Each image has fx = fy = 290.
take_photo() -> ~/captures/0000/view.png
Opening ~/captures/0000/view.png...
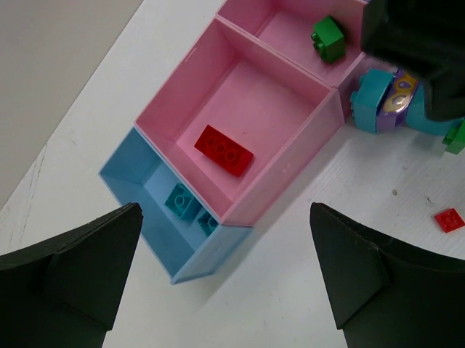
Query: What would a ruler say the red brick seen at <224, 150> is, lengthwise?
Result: 0.068 meters
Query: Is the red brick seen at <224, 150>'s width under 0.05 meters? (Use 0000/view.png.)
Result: yep
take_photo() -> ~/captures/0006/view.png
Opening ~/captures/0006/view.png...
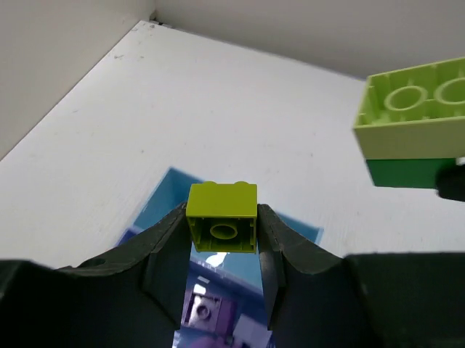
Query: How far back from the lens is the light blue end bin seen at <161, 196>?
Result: 0.295 meters
